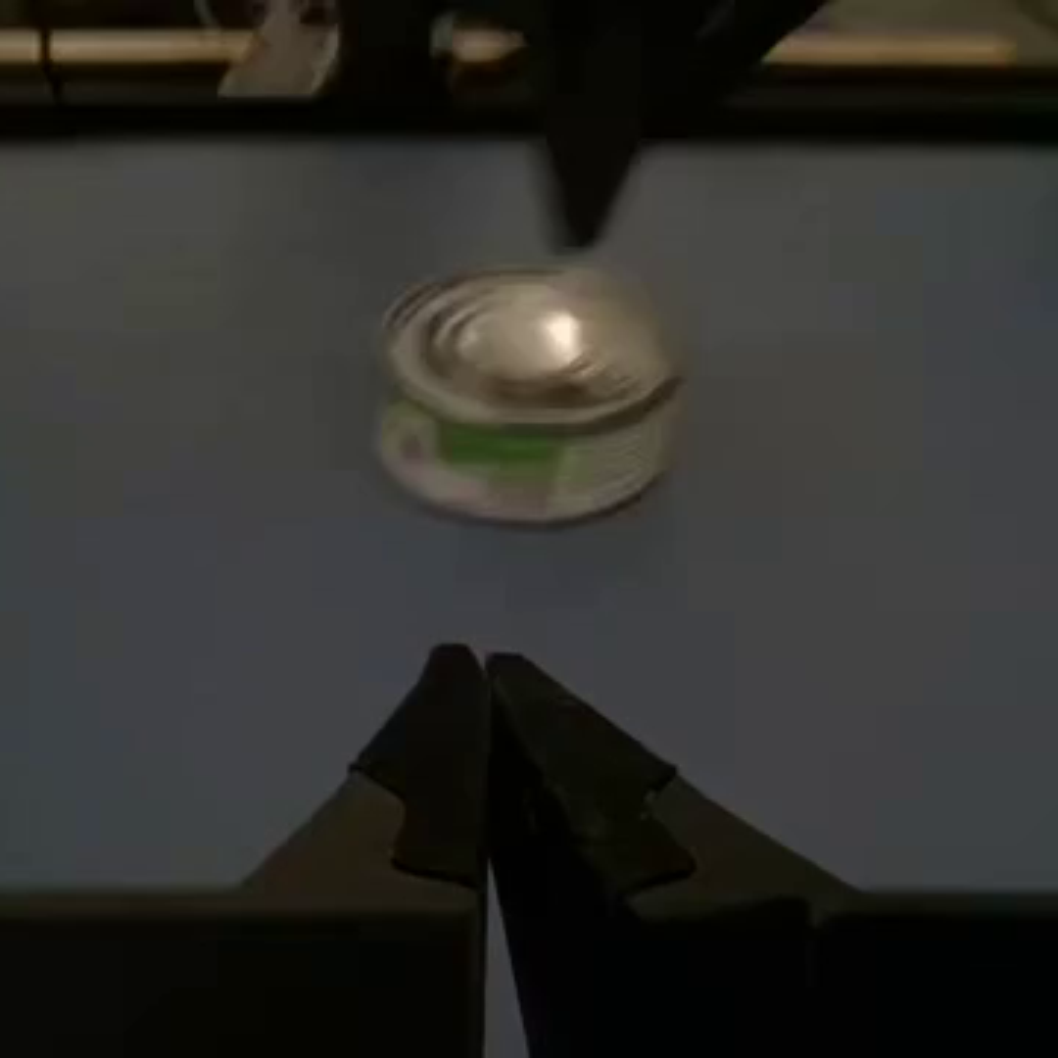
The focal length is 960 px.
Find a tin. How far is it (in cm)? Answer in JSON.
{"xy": [533, 401], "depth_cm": 24.9}
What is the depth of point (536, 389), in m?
0.251
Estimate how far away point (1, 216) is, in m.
0.409
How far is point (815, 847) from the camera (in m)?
0.182
